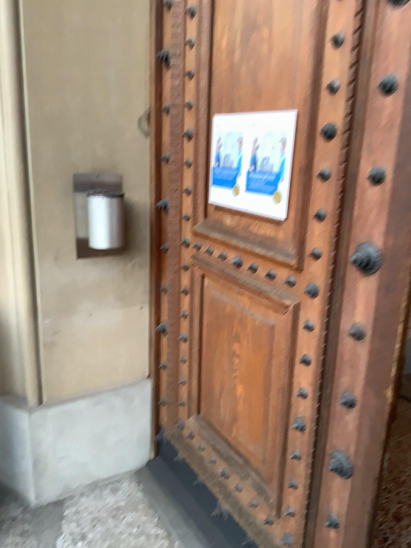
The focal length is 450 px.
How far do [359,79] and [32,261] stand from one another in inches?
53.9

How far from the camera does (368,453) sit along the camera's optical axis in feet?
3.59

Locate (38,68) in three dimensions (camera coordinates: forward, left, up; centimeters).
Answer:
(166, 61, 73)

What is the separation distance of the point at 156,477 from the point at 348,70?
1.94 m

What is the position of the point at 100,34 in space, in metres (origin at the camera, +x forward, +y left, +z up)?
(1.74, 0.40, 0.89)

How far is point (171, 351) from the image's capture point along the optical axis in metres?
2.02

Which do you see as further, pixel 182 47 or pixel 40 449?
pixel 40 449

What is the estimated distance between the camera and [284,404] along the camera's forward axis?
54.9 inches

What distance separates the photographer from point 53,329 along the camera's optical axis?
1.93 metres

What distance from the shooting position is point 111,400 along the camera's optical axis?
213 cm

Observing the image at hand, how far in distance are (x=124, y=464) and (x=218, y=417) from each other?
743mm

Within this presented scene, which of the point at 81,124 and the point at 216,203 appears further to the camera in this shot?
the point at 81,124

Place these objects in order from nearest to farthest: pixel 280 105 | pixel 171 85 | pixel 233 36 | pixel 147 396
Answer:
pixel 280 105 → pixel 233 36 → pixel 171 85 → pixel 147 396

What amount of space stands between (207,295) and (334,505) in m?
0.82

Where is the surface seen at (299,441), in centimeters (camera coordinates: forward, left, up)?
(135, -28, -51)

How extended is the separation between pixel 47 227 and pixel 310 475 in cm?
130

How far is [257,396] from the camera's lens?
5.11 ft

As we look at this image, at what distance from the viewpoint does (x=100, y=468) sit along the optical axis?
2.19 m

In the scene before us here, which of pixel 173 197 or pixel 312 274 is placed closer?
pixel 312 274

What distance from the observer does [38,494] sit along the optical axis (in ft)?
6.71

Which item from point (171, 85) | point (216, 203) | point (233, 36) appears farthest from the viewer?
point (171, 85)

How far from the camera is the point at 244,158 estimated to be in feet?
4.82

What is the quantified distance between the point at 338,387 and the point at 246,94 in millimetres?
916
